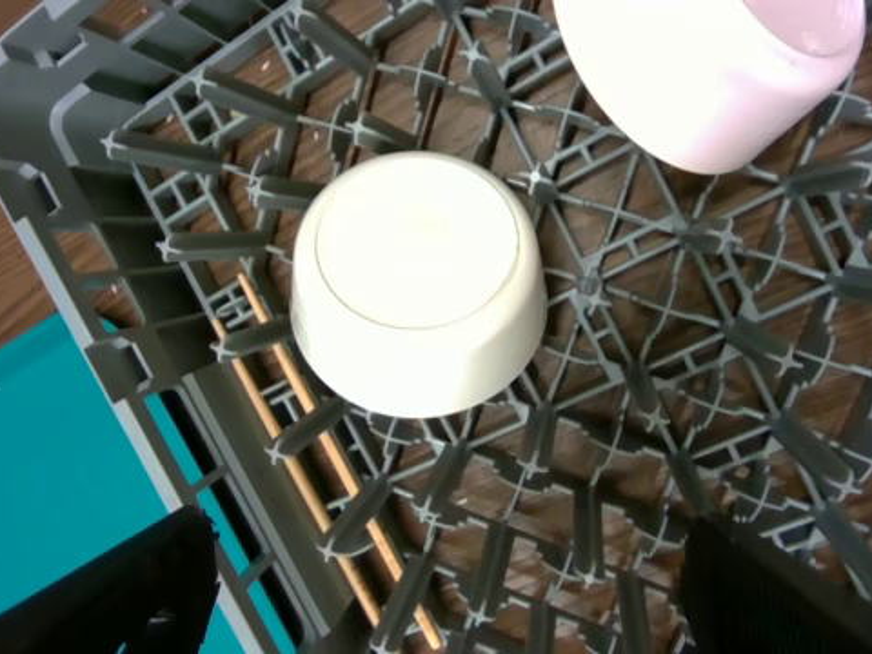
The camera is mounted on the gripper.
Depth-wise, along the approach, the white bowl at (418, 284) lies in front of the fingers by 13.9 centimetres.
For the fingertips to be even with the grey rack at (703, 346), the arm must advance 19.3 centimetres.
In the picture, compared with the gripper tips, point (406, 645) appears lower.
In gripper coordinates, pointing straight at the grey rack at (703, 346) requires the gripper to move down.
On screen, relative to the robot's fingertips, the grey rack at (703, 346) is higher.
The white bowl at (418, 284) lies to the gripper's left.
